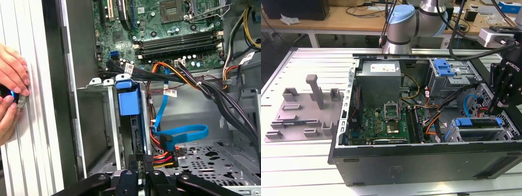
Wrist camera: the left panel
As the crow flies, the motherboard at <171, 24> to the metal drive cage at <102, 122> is 238 mm.
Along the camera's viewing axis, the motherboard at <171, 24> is 314 mm out.
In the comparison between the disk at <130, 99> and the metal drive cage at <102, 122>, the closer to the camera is the disk.
